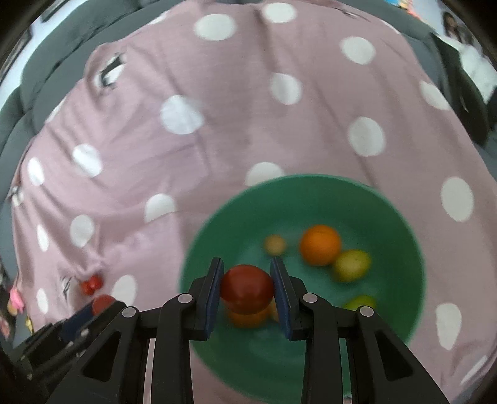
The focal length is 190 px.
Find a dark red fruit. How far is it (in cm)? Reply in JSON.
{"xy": [246, 289], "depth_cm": 9.6}
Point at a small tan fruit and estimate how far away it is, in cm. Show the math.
Position in the image: (275, 245)
Edges: (263, 245), (286, 245)
Size in the image = 286 − 263 = 23 px
Real size ≈ 2.6 cm
Distance = focal length × real size ÷ size in the image = 190 × 2.6 ÷ 23 = 21.5 cm
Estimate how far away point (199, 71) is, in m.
0.23
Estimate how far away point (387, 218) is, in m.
0.14
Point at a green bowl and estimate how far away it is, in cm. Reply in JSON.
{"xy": [388, 211], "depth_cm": 14.1}
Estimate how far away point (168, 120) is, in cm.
26.2
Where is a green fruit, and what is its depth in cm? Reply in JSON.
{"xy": [360, 302], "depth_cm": 13.6}
